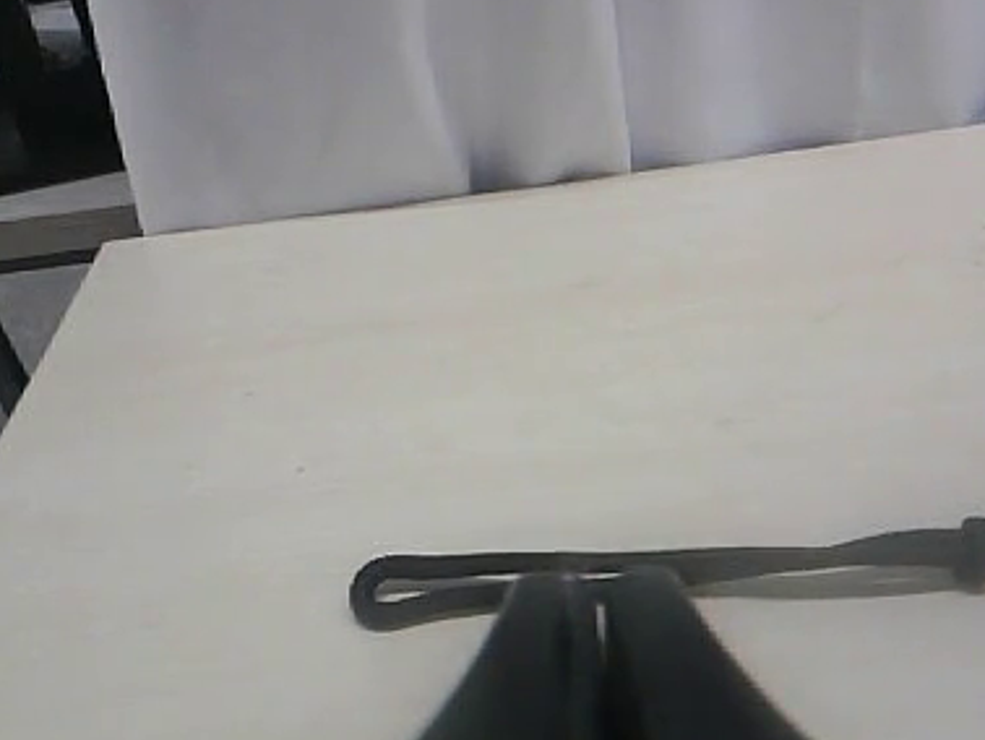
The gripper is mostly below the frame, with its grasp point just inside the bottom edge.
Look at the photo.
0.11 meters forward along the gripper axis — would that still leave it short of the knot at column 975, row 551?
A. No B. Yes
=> B. Yes
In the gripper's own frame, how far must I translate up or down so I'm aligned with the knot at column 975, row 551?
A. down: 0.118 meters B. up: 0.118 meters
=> A. down: 0.118 meters
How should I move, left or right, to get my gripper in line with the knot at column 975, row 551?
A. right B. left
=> A. right
